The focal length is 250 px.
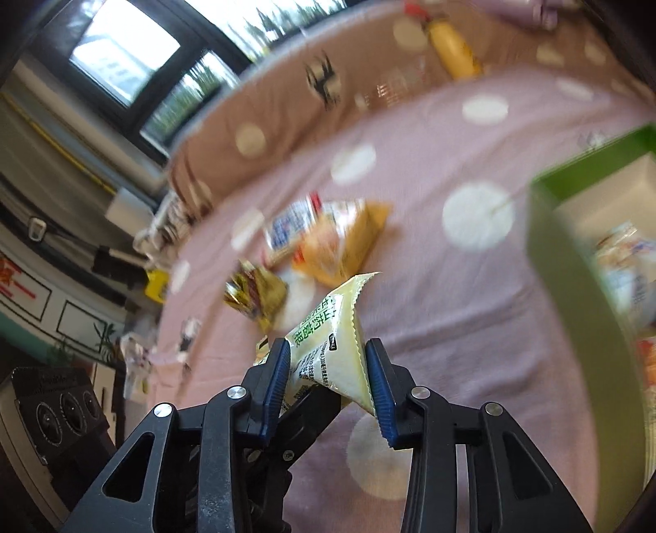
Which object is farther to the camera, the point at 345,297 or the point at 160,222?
the point at 160,222

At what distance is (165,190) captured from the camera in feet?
3.413

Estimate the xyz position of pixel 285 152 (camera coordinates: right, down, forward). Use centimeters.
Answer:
(-8.4, -26.6, 47.7)

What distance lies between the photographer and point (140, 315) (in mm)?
1765

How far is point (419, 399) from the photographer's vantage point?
0.236 feet

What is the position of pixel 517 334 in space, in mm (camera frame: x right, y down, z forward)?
(122, 35, 125)

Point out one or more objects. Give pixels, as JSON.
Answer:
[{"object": "green box", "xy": [549, 246]}]

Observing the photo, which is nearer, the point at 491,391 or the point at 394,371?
the point at 394,371

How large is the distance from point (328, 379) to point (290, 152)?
49.4 centimetres

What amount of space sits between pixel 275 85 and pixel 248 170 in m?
0.200

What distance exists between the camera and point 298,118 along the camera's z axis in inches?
16.75

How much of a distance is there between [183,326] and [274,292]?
218mm

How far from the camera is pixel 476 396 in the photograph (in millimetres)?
124

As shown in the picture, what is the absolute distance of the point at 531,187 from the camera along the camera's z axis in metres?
0.093

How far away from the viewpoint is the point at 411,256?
20.1cm

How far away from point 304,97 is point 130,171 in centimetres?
106.7

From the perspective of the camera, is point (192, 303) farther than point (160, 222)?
No

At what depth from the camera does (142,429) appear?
0.163 feet
